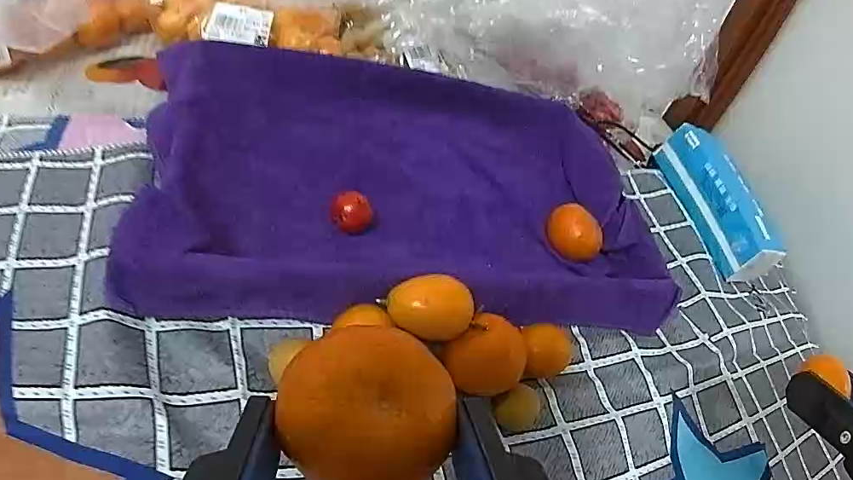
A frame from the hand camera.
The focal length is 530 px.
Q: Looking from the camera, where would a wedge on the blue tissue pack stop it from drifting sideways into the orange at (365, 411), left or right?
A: Left
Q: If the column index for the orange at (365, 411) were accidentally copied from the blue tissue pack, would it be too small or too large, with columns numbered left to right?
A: Too large
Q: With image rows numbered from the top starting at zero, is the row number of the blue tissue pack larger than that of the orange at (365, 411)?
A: No
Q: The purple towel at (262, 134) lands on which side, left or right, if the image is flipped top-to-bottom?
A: Left
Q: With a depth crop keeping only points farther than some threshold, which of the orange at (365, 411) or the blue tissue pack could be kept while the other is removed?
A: The blue tissue pack
